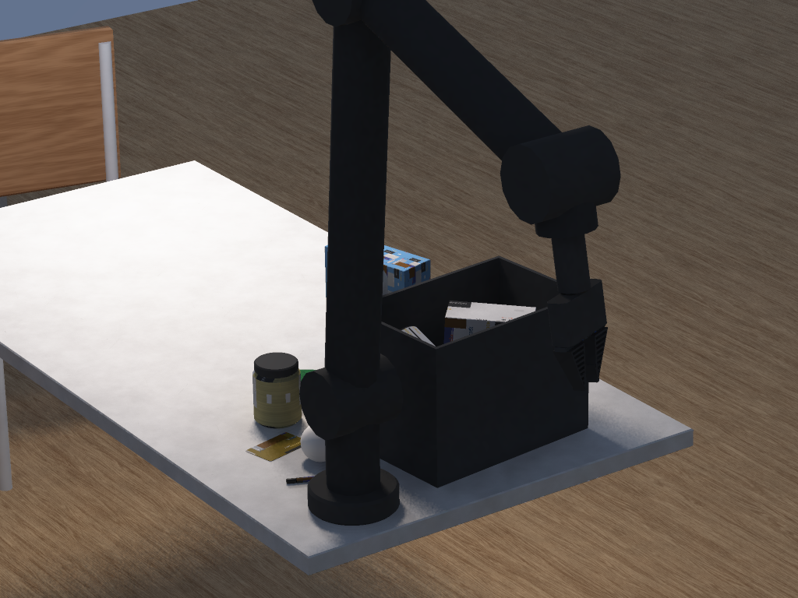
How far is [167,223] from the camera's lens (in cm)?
522.6

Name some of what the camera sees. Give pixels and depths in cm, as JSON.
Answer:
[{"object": "jar", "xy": [277, 390], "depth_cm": 441.4}]

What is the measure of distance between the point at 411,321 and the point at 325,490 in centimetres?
34.9

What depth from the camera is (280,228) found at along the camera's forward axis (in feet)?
17.053

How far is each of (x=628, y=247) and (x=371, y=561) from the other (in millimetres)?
1765

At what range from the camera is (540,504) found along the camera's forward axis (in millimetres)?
6095

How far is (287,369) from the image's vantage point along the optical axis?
14.469 feet

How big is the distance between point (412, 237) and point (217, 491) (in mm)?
3262

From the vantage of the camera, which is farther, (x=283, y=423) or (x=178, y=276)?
(x=178, y=276)

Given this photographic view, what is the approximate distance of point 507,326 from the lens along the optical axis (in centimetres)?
425.1

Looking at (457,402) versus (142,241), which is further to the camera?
(142,241)

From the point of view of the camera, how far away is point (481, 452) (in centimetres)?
429.4

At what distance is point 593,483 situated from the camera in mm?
6180

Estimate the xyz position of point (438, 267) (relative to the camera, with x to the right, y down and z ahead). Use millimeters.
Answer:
(97, -78, 7286)

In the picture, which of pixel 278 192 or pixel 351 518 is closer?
pixel 351 518

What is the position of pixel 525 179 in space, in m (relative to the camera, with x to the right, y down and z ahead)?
(0.153, -0.145, 3.567)

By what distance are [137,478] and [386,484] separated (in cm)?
211.7

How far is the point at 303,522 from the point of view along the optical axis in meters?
4.161
